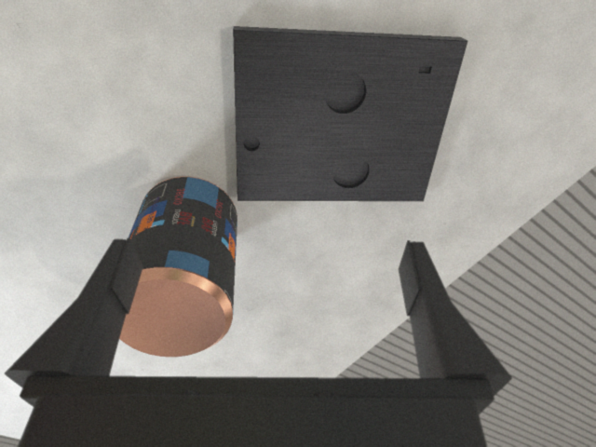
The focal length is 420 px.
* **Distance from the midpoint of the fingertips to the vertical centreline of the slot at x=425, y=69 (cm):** 10.9
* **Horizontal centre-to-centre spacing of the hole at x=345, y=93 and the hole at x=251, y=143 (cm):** 7.2
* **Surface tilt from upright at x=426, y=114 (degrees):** 90
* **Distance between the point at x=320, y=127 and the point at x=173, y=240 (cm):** 12.4
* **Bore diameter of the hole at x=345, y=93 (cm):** 2.8
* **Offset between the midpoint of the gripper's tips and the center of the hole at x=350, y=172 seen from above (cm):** 8.2
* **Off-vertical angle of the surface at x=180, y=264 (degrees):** 0
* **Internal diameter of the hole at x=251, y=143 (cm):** 1.1
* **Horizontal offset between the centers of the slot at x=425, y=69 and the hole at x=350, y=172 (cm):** 8.5
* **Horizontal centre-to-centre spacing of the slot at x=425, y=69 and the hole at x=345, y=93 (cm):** 5.3
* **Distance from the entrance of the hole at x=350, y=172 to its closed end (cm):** 0.5
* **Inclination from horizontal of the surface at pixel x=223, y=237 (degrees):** 90
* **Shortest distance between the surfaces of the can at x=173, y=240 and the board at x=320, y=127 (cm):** 0.6
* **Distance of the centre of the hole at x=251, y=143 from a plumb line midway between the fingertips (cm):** 2.7
